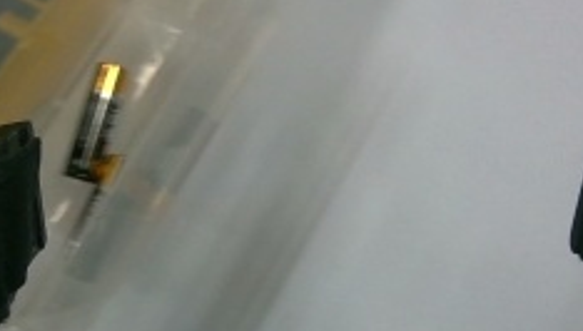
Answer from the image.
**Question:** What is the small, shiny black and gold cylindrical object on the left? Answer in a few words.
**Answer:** A battery

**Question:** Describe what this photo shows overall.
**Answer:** A close, blurry view shows a small black and gold battery near the left side, on or behind clear, shiny material. Pale grey fills most of the right side, and there is a tan patch in the top left corner. Dark gripper fingers show at the left and right edges.

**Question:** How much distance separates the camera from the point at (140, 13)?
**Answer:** ~0.255 m.

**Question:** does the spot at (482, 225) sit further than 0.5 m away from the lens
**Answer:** No.

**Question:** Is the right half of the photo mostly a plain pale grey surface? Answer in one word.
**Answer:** Yes

